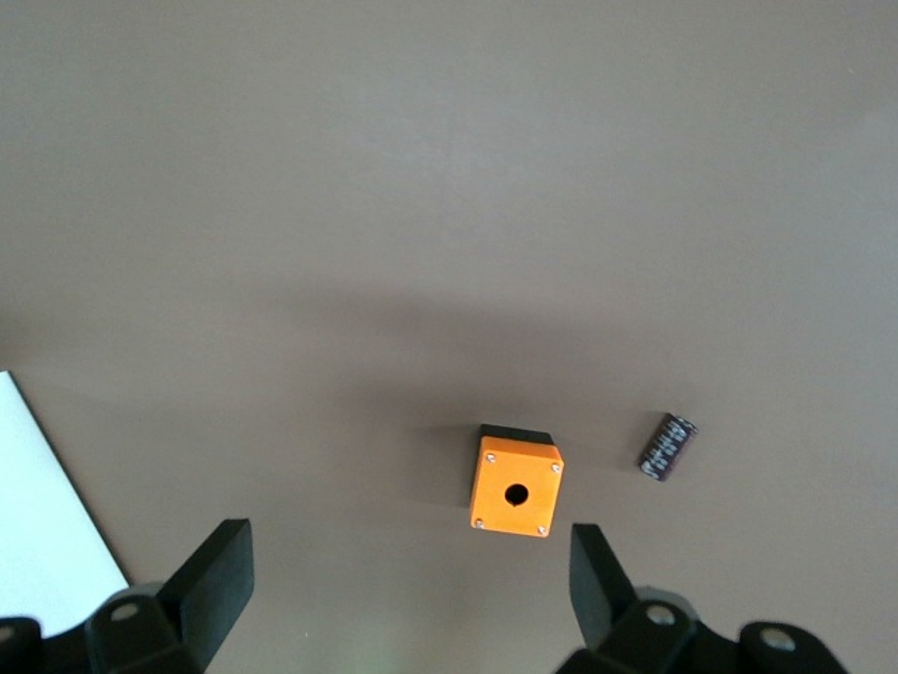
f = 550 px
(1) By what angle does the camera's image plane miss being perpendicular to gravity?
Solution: 13°
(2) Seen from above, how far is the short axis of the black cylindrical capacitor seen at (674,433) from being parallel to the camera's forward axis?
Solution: 61°
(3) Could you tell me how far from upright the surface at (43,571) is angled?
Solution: 7°
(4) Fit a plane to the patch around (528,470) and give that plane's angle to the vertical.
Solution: 88°
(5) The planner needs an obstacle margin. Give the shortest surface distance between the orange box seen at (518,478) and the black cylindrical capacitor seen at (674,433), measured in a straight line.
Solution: 9.0 cm
